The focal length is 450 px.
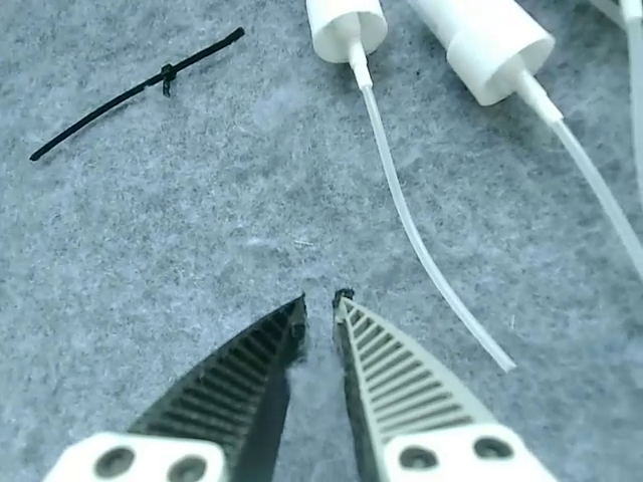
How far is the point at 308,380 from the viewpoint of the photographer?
0.474ft

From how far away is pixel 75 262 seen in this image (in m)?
0.18

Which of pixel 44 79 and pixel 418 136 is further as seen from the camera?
pixel 44 79

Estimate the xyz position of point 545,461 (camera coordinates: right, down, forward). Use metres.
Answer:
(0.059, 0.058, 0.120)

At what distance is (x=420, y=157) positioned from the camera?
13.9cm

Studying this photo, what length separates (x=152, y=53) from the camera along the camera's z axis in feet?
0.59

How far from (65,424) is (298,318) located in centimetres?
12.0

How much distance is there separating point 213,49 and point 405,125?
0.254 ft

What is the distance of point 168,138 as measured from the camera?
17.4cm

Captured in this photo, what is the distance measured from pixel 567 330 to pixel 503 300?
17mm

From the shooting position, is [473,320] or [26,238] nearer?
[473,320]

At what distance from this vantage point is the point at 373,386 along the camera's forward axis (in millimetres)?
94

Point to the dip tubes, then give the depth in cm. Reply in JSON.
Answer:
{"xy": [422, 252], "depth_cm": 13.5}

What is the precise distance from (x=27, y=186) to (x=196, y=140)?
0.09 metres

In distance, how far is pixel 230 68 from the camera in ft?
0.55

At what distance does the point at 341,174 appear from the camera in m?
0.15

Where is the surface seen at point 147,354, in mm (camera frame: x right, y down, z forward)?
(-64, 42, 168)

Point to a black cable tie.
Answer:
[140, 85]

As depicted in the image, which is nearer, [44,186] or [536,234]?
[536,234]
